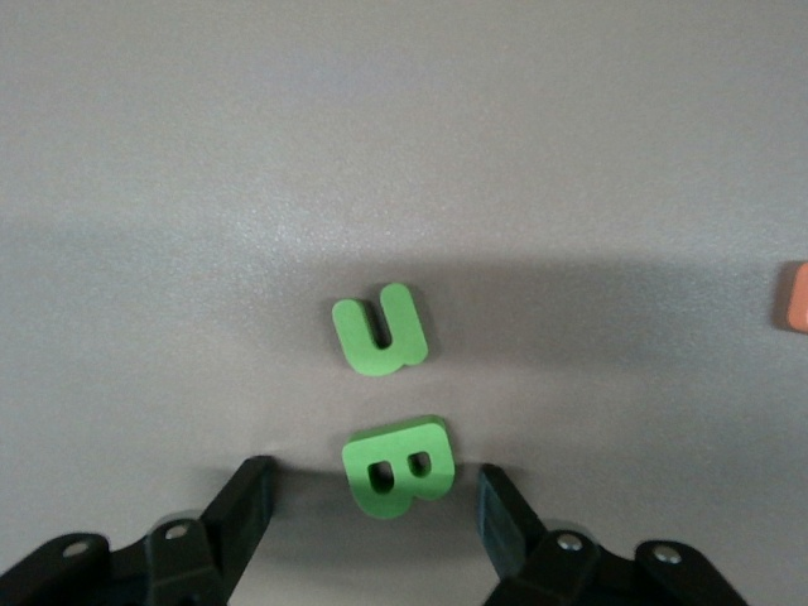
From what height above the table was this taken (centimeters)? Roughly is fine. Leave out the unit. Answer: 15
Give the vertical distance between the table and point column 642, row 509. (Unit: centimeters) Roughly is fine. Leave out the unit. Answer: 0
